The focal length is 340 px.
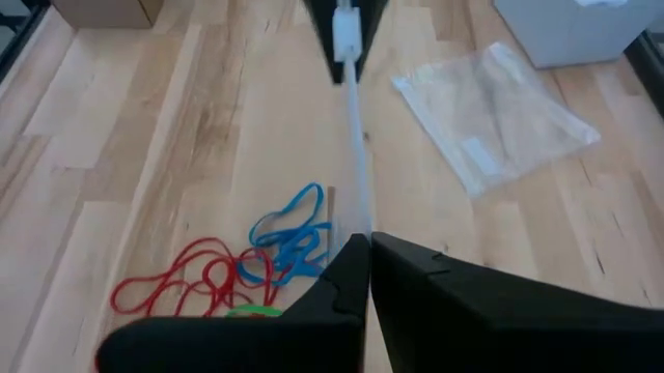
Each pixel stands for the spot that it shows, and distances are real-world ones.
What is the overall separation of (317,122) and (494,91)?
7.86 inches

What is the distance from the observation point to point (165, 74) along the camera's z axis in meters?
0.377

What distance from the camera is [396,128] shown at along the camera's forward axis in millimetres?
345

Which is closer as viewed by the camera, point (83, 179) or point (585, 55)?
point (83, 179)

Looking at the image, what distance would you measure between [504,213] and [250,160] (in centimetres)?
24.2

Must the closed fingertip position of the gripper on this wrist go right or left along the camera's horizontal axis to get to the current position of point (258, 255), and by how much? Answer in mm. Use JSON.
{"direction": "left", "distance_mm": 72}

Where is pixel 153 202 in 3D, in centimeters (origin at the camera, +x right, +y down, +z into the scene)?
(-16.4, 1.3, 30.3)

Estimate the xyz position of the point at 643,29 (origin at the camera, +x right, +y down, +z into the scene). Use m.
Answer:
(0.334, -0.171, 0.359)

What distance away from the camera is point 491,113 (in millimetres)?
356

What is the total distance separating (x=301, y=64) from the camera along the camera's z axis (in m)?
0.387

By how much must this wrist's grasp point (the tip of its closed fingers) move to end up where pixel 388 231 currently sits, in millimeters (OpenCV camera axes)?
(37, 19, 184)

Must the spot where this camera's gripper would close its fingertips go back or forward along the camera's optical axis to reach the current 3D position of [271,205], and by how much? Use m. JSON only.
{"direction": "forward", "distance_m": 0.194}

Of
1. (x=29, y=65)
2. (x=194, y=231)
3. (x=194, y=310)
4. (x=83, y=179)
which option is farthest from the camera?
(x=29, y=65)

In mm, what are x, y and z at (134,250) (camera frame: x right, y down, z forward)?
(-168, 52, 282)

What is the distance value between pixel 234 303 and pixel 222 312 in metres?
0.011

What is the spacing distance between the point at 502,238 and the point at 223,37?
381 mm

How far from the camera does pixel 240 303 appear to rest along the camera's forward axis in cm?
26.2

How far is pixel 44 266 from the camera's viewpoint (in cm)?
27.4

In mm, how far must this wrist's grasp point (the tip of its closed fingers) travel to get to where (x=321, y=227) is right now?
184

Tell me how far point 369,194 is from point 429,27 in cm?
25.3

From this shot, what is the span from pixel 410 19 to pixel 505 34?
12.1cm

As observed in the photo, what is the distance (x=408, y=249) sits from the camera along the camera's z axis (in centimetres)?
8.6

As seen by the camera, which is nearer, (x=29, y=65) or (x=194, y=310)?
(x=194, y=310)

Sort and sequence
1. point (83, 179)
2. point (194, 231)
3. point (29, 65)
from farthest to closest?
point (29, 65) > point (83, 179) > point (194, 231)

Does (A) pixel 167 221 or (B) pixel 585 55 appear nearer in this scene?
(A) pixel 167 221

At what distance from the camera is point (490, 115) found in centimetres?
35.5

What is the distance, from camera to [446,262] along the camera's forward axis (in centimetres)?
7.2
